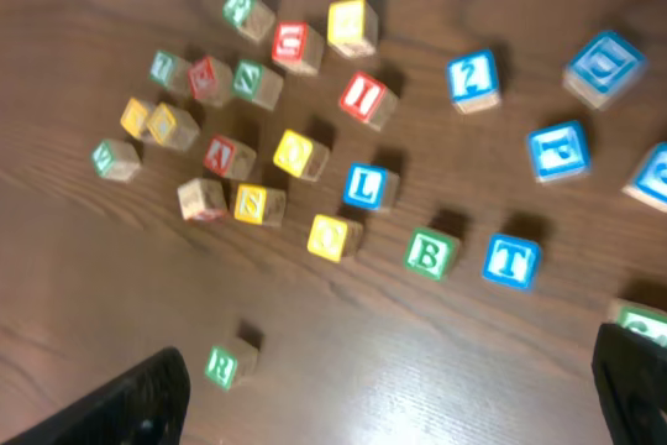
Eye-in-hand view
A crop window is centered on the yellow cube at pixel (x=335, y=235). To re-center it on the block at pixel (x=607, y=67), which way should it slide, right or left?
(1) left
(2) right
(2)
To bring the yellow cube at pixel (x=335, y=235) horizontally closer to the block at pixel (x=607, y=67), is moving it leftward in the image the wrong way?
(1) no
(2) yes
(2)
